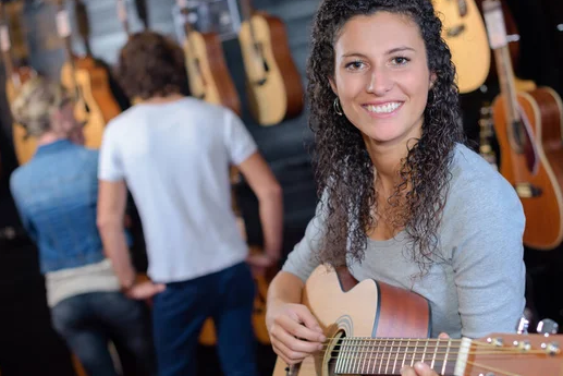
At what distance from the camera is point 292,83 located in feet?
12.6

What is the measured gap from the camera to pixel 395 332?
151 cm

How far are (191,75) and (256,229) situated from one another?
979 millimetres

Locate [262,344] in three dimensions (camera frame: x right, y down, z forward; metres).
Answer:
(-0.11, 0.94, 4.45)

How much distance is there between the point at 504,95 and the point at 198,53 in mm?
1887

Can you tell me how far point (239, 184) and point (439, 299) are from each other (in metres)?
2.92

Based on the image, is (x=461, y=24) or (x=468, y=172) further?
(x=461, y=24)

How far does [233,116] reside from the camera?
9.67 ft

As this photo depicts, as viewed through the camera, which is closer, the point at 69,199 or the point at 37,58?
the point at 69,199

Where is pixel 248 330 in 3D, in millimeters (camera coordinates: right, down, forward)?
(-130, 569, 2977)

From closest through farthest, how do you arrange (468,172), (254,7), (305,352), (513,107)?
(468,172) → (305,352) → (513,107) → (254,7)

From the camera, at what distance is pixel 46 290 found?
15.2 ft

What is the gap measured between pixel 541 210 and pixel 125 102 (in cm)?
251

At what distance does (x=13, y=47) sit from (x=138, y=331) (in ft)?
7.28

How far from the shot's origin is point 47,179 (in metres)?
3.17

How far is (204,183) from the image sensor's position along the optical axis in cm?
293

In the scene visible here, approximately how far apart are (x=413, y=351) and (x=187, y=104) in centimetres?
175

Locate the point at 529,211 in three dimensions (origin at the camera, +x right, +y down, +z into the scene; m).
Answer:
(0.95, 0.09, 2.86)

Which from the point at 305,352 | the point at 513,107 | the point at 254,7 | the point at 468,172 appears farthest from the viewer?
the point at 254,7

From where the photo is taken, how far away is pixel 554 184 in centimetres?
275

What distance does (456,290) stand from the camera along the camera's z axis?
147 centimetres

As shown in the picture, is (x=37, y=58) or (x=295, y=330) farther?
(x=37, y=58)

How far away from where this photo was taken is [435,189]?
142 cm
